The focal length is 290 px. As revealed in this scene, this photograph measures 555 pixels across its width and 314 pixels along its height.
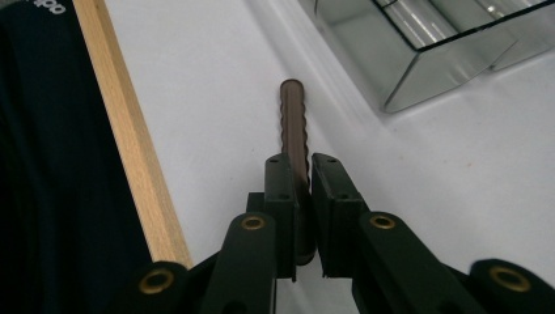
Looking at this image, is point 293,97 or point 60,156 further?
point 60,156

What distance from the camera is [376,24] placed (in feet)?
0.324

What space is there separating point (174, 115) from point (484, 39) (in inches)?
4.94

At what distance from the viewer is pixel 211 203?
4.46 inches

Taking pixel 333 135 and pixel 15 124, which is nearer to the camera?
pixel 333 135

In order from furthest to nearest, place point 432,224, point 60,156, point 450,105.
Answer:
point 60,156
point 450,105
point 432,224

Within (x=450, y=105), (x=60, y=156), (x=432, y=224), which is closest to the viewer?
(x=432, y=224)

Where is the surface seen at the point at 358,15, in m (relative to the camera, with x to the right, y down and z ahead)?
(0.031, -0.054, 0.107)

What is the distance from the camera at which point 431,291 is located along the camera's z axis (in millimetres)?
48

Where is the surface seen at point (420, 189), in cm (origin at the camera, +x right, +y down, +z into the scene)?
(5.9, 1.3, 11.7)

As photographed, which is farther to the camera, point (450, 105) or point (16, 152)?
point (16, 152)

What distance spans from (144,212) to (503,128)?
0.161 meters

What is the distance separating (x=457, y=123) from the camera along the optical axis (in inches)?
5.11

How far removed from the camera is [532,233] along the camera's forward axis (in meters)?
0.111

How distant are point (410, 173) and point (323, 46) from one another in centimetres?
7.6

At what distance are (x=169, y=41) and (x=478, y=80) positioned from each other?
0.515 ft

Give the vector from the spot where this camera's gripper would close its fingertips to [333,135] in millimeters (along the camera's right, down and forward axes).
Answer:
(16, -16, 14)

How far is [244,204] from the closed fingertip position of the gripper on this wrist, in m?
0.025

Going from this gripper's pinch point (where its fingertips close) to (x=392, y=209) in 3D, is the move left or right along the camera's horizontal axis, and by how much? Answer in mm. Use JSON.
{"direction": "right", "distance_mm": 37}

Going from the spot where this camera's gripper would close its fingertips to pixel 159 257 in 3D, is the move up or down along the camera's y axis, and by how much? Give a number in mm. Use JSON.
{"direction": "down", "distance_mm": 31}

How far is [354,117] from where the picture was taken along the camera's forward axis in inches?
5.12

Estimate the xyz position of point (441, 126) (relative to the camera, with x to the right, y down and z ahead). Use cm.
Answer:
(7.5, -1.4, 12.9)

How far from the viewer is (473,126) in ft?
0.424

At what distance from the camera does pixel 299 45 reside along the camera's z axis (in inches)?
5.78

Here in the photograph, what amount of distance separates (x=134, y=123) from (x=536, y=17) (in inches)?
6.46

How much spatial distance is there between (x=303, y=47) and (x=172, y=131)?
0.254 feet

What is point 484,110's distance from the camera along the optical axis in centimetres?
13.3
